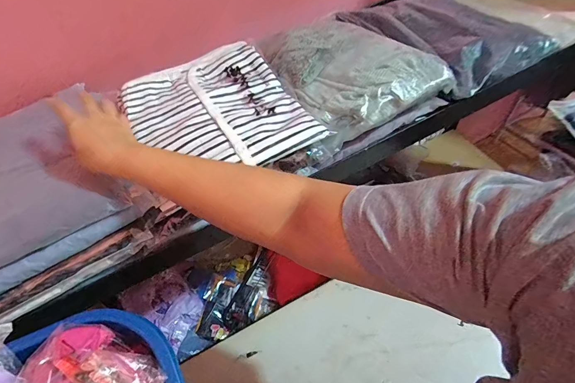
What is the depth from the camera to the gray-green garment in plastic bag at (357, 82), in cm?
55.1
